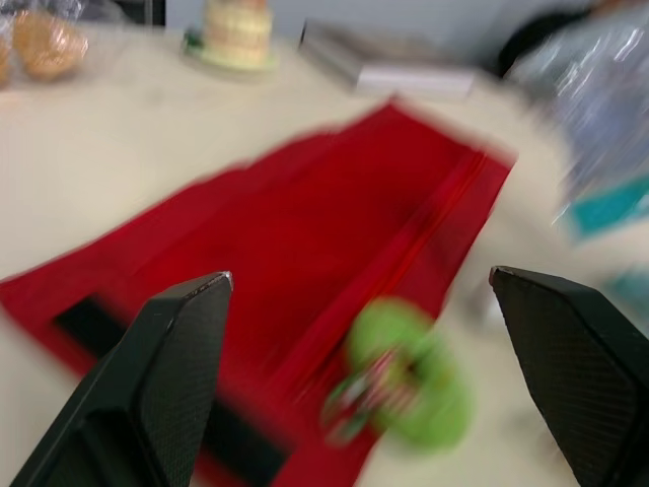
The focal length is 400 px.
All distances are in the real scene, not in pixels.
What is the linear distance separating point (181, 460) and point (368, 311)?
131 mm

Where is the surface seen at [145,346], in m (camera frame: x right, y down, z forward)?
(-0.028, 0.016, 0.062)

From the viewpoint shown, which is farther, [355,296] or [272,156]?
[272,156]

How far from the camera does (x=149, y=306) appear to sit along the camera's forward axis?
0.072 meters

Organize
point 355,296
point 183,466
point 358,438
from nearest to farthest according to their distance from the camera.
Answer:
1. point 183,466
2. point 358,438
3. point 355,296

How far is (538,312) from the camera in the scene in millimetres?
80

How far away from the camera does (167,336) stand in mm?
65

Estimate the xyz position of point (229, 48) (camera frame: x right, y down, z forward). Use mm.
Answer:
(-109, -221, 451)

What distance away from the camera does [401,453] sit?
155 mm

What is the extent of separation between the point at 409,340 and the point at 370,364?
0.91 inches

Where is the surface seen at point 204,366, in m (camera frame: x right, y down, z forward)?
(-0.024, 0.024, 0.079)

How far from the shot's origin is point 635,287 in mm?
259

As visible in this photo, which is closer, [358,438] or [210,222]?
[358,438]

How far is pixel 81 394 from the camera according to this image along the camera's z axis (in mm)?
57

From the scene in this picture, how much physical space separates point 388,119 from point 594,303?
35.7cm

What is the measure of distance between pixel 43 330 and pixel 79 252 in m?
0.044

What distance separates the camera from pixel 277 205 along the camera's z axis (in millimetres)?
248

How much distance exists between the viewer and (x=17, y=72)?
0.303 meters

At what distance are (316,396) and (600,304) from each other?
0.116 m

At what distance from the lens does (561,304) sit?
7.2 cm

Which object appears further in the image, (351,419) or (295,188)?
(295,188)

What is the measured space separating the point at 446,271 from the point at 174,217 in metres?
0.160

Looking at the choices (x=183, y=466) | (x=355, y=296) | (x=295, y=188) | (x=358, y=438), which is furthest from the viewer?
(x=295, y=188)
